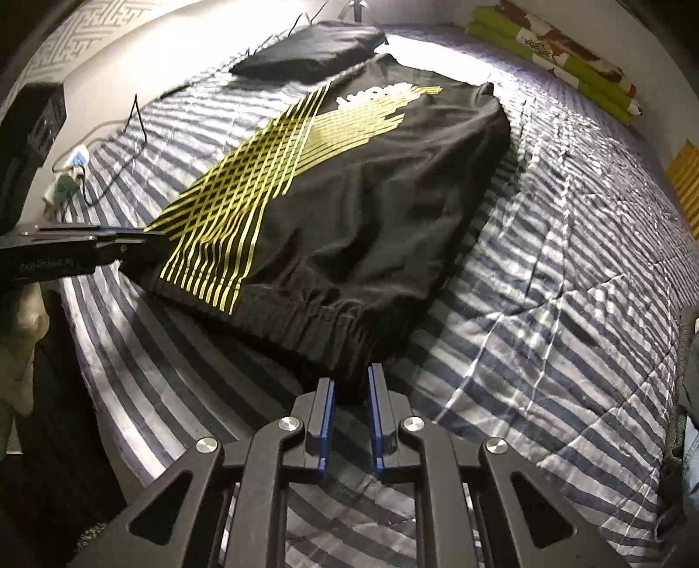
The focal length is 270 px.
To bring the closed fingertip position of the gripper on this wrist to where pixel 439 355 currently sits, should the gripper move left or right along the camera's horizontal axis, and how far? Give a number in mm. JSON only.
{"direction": "right", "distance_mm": 48}

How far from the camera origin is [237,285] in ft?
0.471

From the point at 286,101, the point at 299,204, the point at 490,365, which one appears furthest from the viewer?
the point at 286,101

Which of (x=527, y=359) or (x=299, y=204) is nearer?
(x=527, y=359)

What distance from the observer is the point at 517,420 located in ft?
0.400

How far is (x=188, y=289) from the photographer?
13.9cm

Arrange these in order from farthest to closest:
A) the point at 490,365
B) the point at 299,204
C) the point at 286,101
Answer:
the point at 286,101 → the point at 299,204 → the point at 490,365

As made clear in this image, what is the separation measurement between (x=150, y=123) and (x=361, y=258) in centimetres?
44.3

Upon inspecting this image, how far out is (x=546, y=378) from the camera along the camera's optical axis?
13.1cm

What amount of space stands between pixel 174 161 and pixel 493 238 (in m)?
0.309

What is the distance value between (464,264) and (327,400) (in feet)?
0.401

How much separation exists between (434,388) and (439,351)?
0.066 feet

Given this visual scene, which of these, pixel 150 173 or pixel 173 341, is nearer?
pixel 173 341

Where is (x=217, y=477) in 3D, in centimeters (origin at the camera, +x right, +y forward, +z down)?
(-3.5, 5.4, 4.7)

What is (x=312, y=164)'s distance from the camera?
19.5cm

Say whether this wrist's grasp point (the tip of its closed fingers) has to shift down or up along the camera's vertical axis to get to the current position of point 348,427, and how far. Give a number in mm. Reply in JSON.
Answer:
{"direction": "down", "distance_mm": 27}

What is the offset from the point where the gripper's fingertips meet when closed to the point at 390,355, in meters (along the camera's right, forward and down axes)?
(0.020, 0.009, -0.007)

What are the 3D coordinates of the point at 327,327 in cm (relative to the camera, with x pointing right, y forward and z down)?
(-1.1, 12.8, 1.3)

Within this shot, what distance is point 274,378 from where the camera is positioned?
0.135 metres

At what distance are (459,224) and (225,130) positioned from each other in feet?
0.866

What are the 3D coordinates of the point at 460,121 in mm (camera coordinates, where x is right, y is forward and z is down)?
(120, 229, -194)

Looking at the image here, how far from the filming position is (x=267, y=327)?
0.131m

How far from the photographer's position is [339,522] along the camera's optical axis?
0.102m

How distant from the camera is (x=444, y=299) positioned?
0.152 m

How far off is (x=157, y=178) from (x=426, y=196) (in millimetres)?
258

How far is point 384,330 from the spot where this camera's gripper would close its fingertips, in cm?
2.7

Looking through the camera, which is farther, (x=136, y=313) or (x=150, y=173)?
(x=150, y=173)
